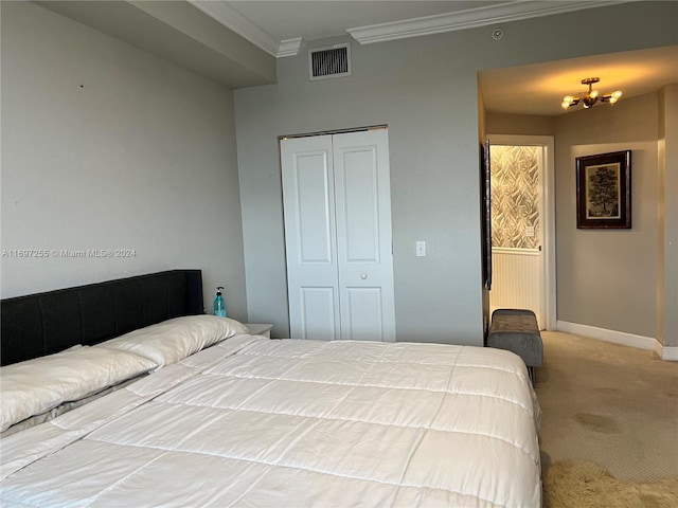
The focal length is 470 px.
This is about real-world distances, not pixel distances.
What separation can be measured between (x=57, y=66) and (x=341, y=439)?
216cm

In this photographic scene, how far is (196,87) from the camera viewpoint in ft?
10.8

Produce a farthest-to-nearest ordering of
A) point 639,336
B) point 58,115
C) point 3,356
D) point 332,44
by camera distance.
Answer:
1. point 639,336
2. point 332,44
3. point 58,115
4. point 3,356

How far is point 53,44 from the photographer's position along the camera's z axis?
2.22 metres

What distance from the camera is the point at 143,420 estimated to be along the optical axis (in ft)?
5.30

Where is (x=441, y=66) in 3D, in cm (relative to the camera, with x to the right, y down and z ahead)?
(72, -132, 327)

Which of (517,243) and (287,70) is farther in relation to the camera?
(517,243)

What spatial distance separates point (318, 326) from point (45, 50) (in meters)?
2.52

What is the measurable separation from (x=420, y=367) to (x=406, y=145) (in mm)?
1869

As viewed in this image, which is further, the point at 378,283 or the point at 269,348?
the point at 378,283

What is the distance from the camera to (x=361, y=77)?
344 centimetres

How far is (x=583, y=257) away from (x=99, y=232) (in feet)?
15.1

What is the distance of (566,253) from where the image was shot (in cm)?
513

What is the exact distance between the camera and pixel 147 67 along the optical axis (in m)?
2.82

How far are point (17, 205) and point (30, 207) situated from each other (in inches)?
2.3

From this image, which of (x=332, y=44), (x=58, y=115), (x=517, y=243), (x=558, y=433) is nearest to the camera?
(x=58, y=115)

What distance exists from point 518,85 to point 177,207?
2753 mm

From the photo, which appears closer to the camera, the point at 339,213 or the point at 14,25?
the point at 14,25

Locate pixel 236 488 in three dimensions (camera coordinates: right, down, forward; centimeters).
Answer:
(-26, 61, 121)

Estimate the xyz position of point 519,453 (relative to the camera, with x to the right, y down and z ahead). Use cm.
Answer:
(52, 58, 134)

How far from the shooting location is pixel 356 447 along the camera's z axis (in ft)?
4.48

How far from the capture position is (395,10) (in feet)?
9.98

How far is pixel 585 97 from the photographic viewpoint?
12.6 feet
